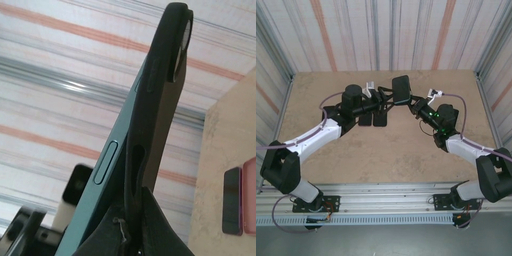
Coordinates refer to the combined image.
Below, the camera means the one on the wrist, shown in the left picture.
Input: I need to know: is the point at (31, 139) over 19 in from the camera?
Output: yes
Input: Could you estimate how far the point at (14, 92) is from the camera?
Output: ~85.5 cm
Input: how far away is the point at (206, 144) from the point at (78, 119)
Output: ~49.2 cm
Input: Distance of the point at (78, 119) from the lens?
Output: ~84.1 cm
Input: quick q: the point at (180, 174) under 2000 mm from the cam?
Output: yes
